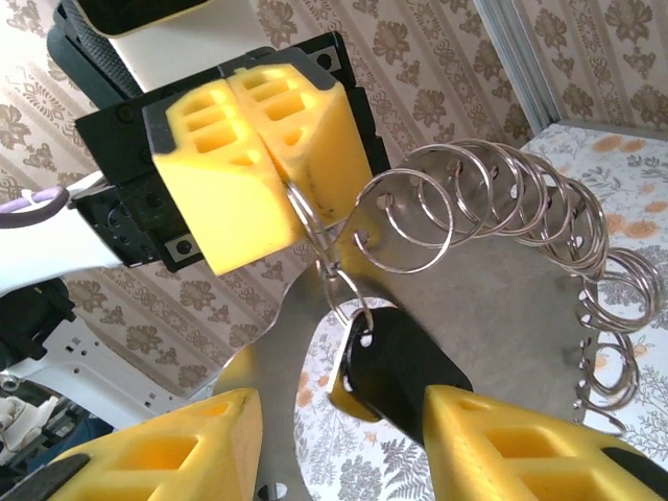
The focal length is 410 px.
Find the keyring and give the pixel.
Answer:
(522, 198)

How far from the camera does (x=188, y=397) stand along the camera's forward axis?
849 mm

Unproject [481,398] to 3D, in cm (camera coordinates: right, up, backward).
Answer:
(2.9, -3.0, -8.1)

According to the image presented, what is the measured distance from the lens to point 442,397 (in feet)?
0.268

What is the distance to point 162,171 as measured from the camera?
95 millimetres

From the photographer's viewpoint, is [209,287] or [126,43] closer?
[126,43]

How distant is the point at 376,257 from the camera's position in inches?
3.81

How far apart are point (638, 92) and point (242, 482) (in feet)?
2.436

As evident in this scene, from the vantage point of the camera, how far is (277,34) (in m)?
0.651

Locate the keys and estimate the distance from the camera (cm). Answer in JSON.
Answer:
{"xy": [402, 371], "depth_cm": 9.1}

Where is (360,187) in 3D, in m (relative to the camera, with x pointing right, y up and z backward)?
(0.006, 0.015, -0.100)

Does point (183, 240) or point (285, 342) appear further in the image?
point (183, 240)

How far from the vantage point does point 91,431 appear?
86.5 cm

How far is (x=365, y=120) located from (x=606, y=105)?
27.01 inches

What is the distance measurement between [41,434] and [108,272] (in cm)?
76.8

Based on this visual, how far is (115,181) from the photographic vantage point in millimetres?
140

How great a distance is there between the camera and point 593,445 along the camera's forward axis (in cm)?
6.3

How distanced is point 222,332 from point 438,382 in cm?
79.4

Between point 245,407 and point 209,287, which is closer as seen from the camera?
point 245,407
